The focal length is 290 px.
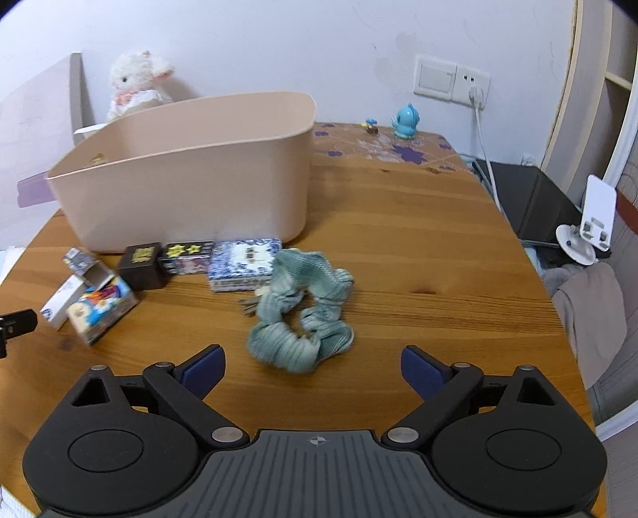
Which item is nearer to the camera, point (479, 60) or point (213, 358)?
point (213, 358)

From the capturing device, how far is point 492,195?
0.479m

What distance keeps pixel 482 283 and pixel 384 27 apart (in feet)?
1.717

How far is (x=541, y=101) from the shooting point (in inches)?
18.28

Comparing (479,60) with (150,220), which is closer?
(150,220)

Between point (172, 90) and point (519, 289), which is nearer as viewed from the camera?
point (519, 289)

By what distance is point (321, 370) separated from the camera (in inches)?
8.28

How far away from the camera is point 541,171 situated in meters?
0.569

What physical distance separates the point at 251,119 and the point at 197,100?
0.273ft

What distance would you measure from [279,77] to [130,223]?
464mm

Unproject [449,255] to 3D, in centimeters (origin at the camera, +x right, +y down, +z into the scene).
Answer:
(14.2, -2.7, 29.8)

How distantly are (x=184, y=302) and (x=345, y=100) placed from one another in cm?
53.0

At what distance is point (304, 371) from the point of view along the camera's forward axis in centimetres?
19.6

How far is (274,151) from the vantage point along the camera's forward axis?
21.1 centimetres

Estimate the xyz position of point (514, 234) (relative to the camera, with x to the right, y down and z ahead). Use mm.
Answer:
(262, -61, 331)

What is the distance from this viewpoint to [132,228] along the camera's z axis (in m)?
0.252

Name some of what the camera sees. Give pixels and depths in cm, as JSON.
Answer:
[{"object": "blue-white pack", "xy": [244, 263], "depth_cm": 25.1}, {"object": "beige bin", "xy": [187, 191], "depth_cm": 22.6}, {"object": "blue figurine", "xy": [406, 121], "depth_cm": 50.6}, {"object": "green scrunchie", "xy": [303, 314], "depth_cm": 22.0}]

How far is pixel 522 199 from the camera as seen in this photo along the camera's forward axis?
0.472 metres
